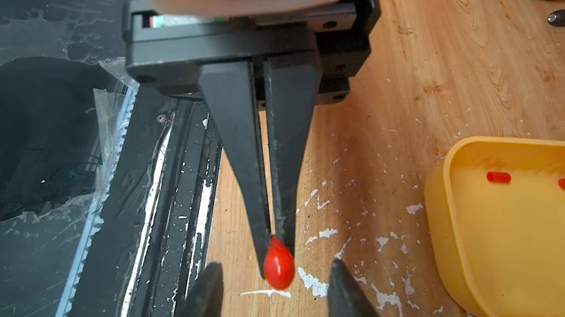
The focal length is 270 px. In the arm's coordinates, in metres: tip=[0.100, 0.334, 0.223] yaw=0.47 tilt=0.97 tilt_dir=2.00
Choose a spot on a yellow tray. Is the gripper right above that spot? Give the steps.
Yellow tray: pixel (439, 186)
Going straight down, the gripper lands at: (277, 276)
Gap right in the picture ≈ 0.171 m
Gap up in the picture ≈ 0.077 m
Picture right, in the arm's axes = (cos(yaw), sin(yaw)) = (cos(0.47), sin(0.47)) = (0.892, 0.453)
Picture up, in the arm's axes = (-sin(yaw), cos(yaw)) = (-0.453, 0.892)
Move = gap right × picture right + gap up × picture up = 0.171 × (0.892, 0.453) + 0.077 × (-0.453, 0.892) = (0.118, 0.146) m
Target = tip + move = (0.100, 0.334) + (0.118, 0.146) = (0.218, 0.480) m
Length of the move = √(0.118² + 0.146²) = 0.188 m
Lined up (within 0.02 m)? 0.188 ≥ 0.02, so no
